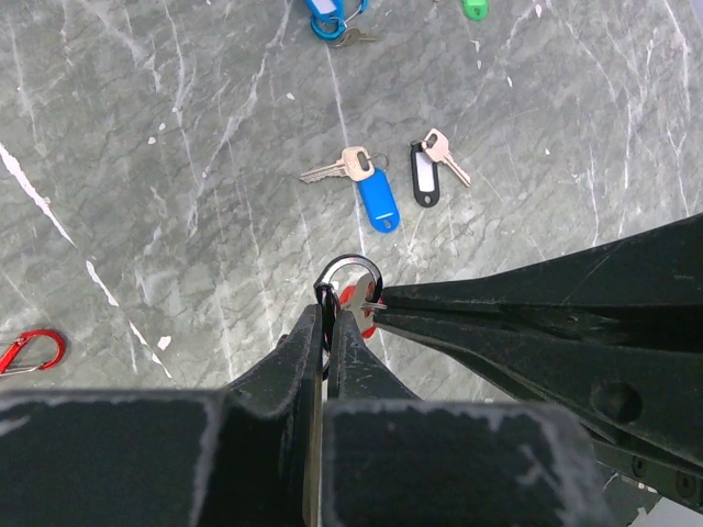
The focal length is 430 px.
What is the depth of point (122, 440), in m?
0.036
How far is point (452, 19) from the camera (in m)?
0.335
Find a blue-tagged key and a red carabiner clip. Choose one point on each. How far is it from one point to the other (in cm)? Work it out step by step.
Blue-tagged key: pixel (379, 202), depth: about 30.4 cm
Red carabiner clip: pixel (59, 356), depth: about 23.5 cm
Difference across the image: about 20.5 cm
Depth difference = 30.4 - 23.5 = 6.9 cm
Distance = sqrt(difference across the image^2 + depth difference^2) = sqrt(20.5^2 + 6.9^2) = 21.6 cm
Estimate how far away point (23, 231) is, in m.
0.234
